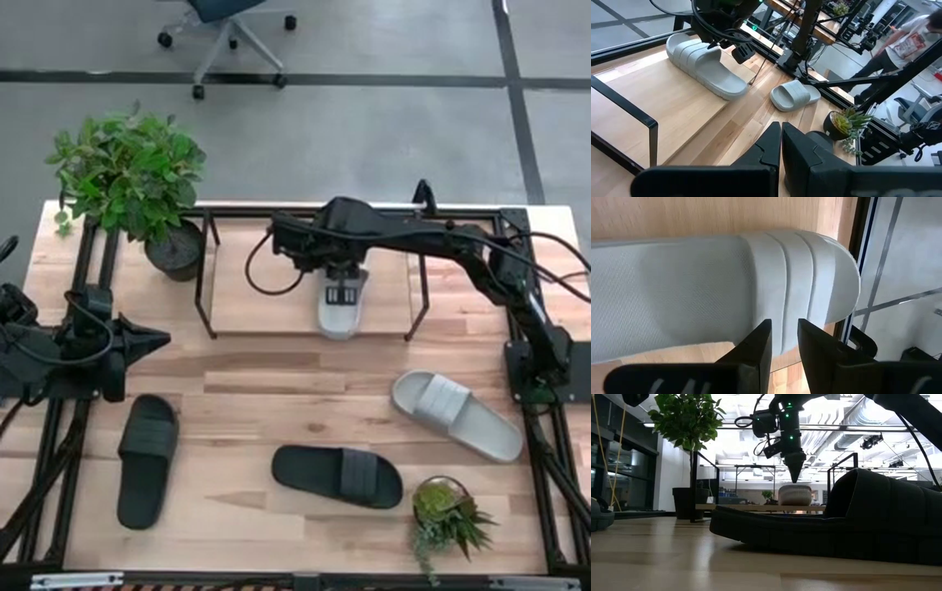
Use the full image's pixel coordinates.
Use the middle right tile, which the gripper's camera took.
**Is the grey slide located at (700, 290) within 30 mm of the gripper's line of approach? Format: JSON**
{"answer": false}

**How far in the gripper's pointing direction does the grey slide located at (700, 290) lie beyond the fingertips, in mm? No need to be exact. Format: JSON**
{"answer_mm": 24}

